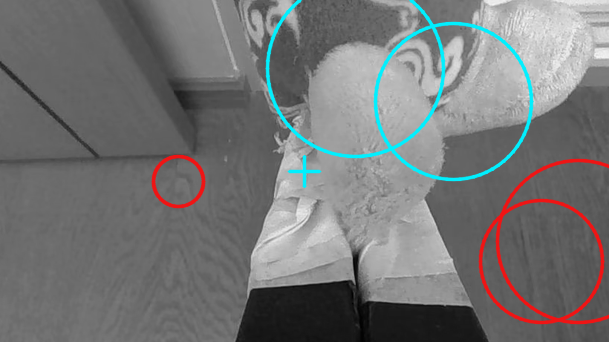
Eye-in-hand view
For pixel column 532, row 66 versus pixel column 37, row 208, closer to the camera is pixel column 532, row 66.
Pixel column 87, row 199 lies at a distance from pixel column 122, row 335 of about 226 millimetres.
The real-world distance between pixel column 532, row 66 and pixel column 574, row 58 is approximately 12 millimetres.
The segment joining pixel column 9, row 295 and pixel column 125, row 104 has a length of 360 millimetres.
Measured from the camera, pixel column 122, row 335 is 696 millimetres away.
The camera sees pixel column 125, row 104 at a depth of 629 millimetres.
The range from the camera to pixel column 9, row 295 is 727 millimetres.
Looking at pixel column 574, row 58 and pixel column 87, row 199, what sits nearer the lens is pixel column 574, row 58.
